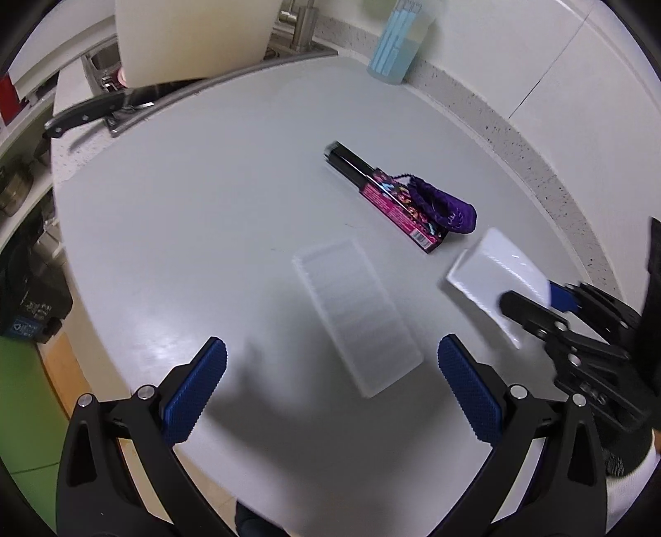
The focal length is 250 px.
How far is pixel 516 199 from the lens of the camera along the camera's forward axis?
0.968ft

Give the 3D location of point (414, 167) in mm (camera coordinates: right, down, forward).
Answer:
(93, -109, 251)

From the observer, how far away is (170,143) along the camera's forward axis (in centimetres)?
19.2

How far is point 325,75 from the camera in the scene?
0.973 feet

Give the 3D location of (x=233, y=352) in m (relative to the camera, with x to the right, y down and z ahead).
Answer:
(-0.060, 0.053, 0.144)

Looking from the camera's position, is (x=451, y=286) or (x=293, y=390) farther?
(x=451, y=286)

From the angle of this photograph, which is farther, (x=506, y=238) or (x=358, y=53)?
(x=358, y=53)

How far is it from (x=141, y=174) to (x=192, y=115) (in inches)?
3.73

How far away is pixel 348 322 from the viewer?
170mm

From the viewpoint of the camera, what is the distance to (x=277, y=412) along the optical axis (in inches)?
5.37

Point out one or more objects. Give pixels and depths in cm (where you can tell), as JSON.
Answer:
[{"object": "purple pouch", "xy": [442, 208], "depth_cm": 18.0}, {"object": "white cutting board", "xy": [193, 37]}, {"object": "clear ribbed plastic lid", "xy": [355, 318]}, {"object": "blue bottle", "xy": [398, 45]}, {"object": "black-handled knife", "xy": [86, 113]}]

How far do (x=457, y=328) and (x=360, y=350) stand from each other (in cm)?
9.0

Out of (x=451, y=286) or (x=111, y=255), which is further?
(x=451, y=286)

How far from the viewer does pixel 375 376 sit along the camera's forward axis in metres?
0.159

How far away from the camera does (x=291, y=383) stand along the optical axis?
146 mm

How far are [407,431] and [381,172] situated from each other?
0.674 ft

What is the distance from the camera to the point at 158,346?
5.19 inches

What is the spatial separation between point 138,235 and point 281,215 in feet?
0.386
